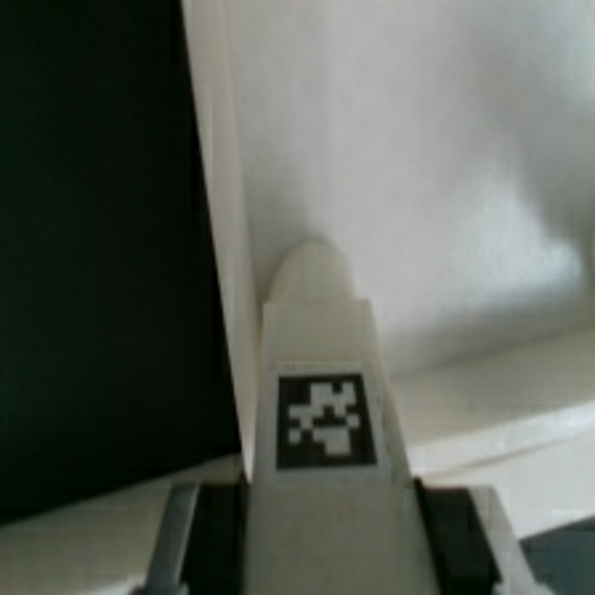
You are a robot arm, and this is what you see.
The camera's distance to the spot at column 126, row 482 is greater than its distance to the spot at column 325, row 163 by 2.4 cm.
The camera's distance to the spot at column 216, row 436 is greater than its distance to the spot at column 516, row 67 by 2.4 cm.
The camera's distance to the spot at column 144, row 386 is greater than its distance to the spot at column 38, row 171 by 2.2 cm.
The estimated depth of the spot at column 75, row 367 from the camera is 15.2 cm.
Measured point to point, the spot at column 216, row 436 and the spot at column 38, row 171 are 7.9 cm apart.
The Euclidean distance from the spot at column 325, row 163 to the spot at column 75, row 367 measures 9.9 cm.
